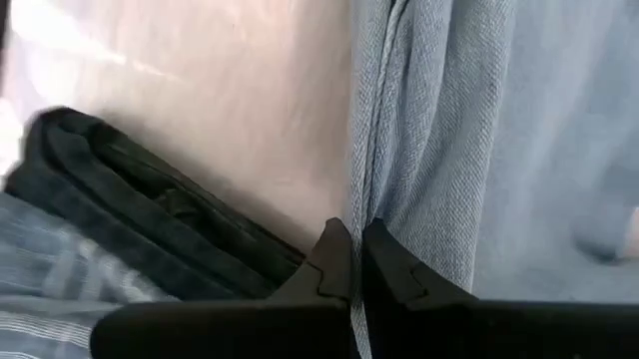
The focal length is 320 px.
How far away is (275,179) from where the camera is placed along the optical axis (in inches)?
8.29

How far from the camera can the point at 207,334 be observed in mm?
36

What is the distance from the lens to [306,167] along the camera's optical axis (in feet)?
0.68

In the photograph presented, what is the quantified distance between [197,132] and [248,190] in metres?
0.05

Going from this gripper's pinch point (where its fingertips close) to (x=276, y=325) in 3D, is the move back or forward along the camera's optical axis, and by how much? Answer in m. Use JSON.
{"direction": "back", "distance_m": 0.074}

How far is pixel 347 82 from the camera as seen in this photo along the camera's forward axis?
194mm

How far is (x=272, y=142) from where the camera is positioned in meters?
0.20

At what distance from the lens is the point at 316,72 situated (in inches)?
7.60

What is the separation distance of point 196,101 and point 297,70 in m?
0.07

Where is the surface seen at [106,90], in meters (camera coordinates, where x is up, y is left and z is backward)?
(0.057, 0.137, -0.202)

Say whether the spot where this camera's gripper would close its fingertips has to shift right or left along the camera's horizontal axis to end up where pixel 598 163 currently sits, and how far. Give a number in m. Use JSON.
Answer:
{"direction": "right", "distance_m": 0.150}

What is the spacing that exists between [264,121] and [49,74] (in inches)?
5.48

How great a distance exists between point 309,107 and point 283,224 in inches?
3.11

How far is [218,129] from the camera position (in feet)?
0.67

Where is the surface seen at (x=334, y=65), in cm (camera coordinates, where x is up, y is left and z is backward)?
(6.9, -0.7, -19.2)

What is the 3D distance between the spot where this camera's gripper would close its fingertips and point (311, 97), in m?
0.11

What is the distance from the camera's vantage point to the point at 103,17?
0.19m

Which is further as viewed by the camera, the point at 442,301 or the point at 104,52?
the point at 104,52

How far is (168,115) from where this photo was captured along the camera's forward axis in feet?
0.67

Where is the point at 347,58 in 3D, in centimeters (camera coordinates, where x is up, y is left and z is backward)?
(7.2, -1.5, -19.1)

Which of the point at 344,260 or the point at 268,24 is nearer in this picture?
the point at 344,260

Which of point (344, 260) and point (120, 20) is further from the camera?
point (120, 20)

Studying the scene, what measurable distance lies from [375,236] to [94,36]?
0.21 meters

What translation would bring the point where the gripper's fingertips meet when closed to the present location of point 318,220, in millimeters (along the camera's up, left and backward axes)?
(-8, 14, -106)

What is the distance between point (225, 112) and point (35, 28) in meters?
0.13
